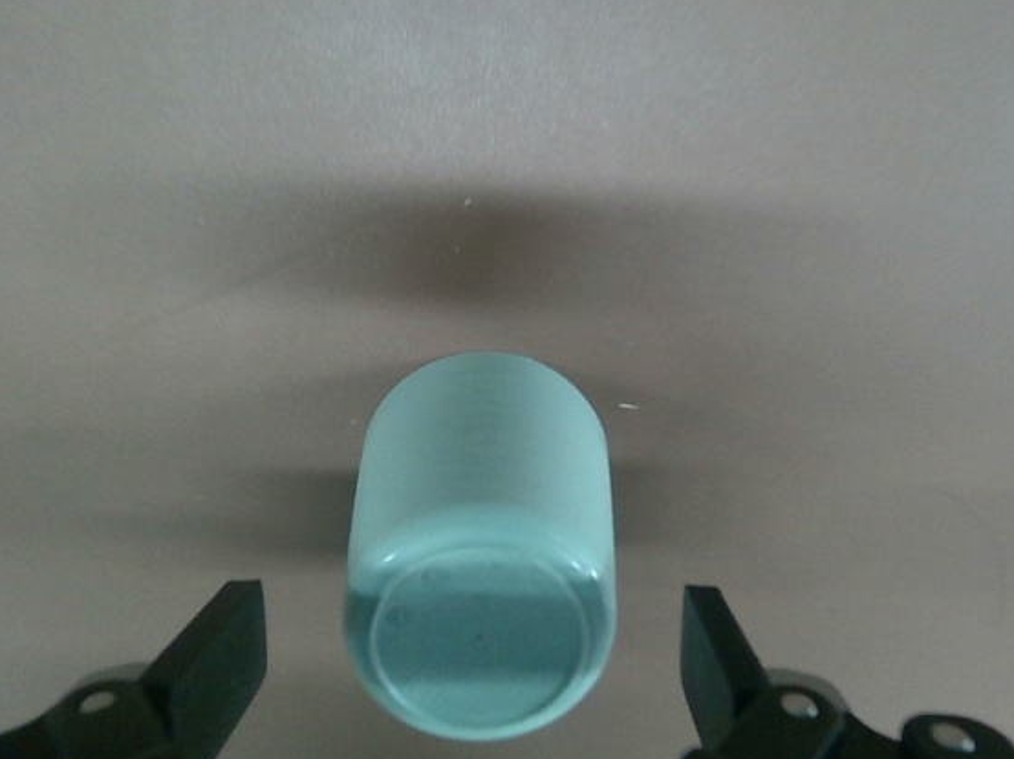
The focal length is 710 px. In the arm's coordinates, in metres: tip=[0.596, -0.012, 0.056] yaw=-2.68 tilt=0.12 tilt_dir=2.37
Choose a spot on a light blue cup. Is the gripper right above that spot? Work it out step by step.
Light blue cup: pixel (480, 615)
Spot straight below the gripper: (481, 602)
Error right in the image ≈ 0.001 m
Error up in the image ≈ 0.013 m
Image right, in the arm's axes = (cos(yaw), sin(yaw)) = (cos(-2.68), sin(-2.68)) = (-0.895, -0.445)
Image up, in the arm's axes = (-sin(yaw), cos(yaw)) = (0.445, -0.895)
Move = error right × image right + error up × image up = 0.001 × (-0.895, -0.445) + 0.013 × (0.445, -0.895) = (0.005, -0.012) m
Target = tip + move = (0.596, -0.012) + (0.005, -0.012) = (0.601, -0.024) m
Distance to move = √(0.005² + (-0.012)²) = 0.013 m
Lined up (within 0.02 m)? 0.013 < 0.02, so yes
